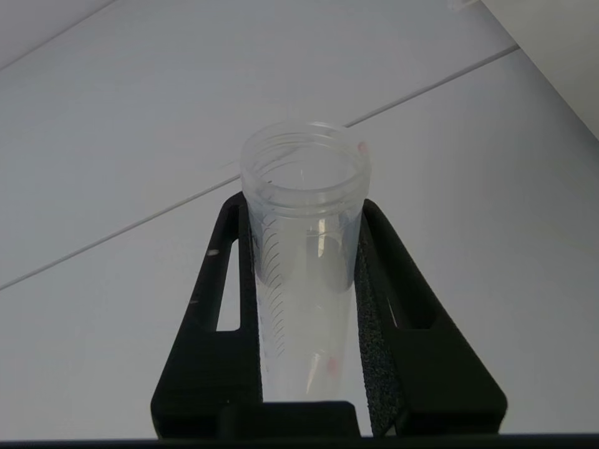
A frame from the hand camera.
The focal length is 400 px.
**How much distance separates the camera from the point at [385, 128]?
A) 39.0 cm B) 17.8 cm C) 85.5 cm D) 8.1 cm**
A) 39.0 cm

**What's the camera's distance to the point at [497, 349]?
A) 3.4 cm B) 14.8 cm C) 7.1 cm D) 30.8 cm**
D) 30.8 cm

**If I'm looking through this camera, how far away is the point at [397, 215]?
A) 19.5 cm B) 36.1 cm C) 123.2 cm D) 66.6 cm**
B) 36.1 cm

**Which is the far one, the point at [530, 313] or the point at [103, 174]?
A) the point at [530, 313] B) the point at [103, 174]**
B) the point at [103, 174]

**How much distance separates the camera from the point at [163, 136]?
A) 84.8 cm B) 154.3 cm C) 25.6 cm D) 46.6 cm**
D) 46.6 cm

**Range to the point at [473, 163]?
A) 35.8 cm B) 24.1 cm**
A) 35.8 cm

